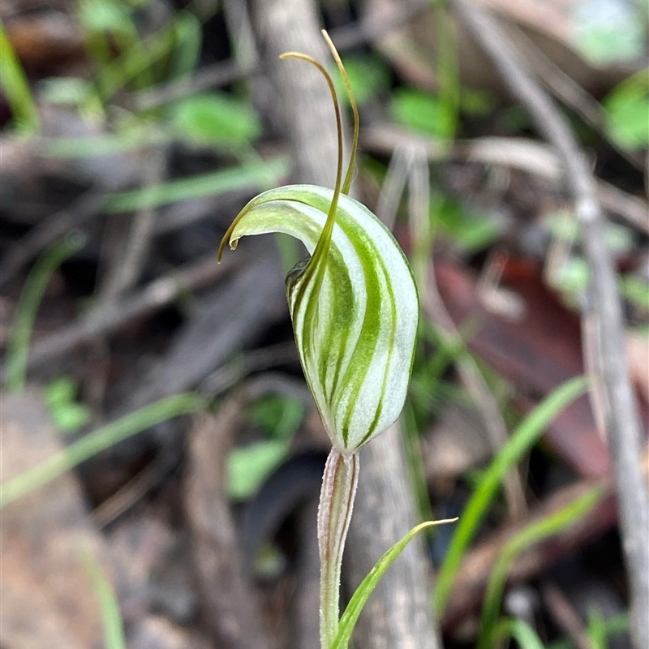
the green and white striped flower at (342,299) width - 1.1cm
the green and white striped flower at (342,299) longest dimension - 3.4cm
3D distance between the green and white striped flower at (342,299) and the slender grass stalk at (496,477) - 6.2cm
